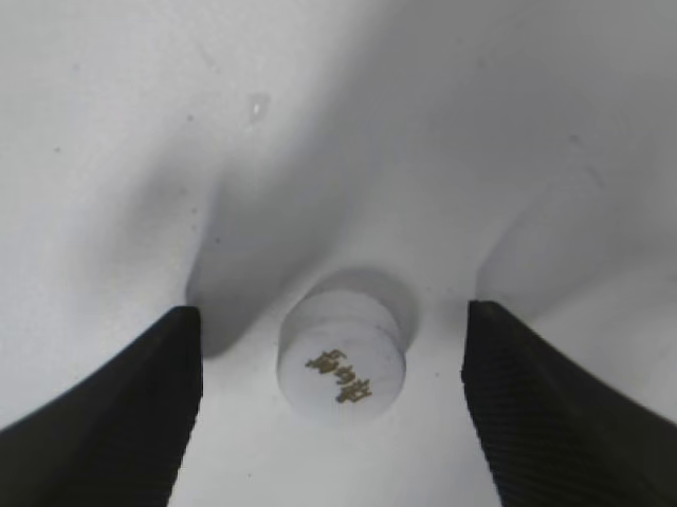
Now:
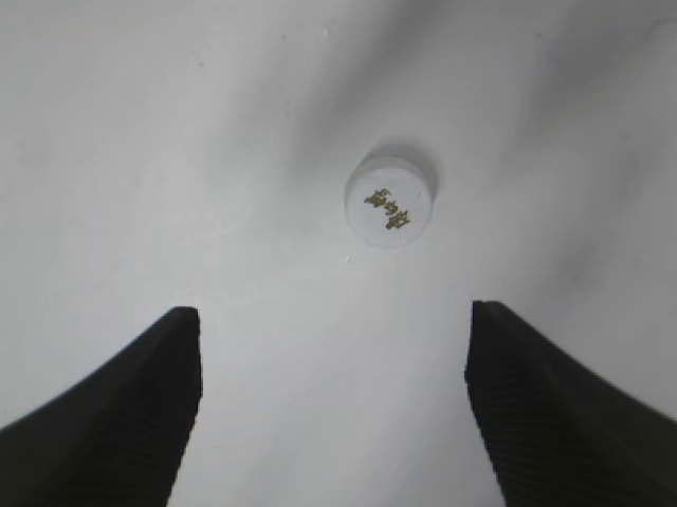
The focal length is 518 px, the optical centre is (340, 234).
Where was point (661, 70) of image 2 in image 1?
out of view
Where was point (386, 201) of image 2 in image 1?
[338, 365]
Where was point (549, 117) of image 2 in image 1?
[575, 250]
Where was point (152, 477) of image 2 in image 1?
on the gripper
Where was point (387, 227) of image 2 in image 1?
[339, 400]
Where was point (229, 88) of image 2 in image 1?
[99, 188]
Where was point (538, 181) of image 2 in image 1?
[554, 330]
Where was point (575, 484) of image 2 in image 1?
on the gripper
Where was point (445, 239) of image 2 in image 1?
[421, 399]
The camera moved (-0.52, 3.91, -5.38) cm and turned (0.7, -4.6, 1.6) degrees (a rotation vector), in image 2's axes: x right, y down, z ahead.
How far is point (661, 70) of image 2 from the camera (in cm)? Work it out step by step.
In image 1: out of view, so can't triangulate
Depth ≈ 15.4 cm
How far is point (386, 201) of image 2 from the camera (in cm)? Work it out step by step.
In image 1: (338, 365)
Lens distortion: small
With the camera's turn undone = (338, 365) rotated by (-0.7, 4.6, -1.6) degrees = (383, 372)
Shift in y = 372 - 201 = 171 px
Pixels from centre = 372 - 234 = 138 px
Depth = (focal length · move down - pixels from centre · move ahead) / shift = (518 · 3.91 - 138 · (-5.38)) / 171 = (2025.38 - (-742.44)) / 171 = 2767.82 / 171 = 16.2 cm
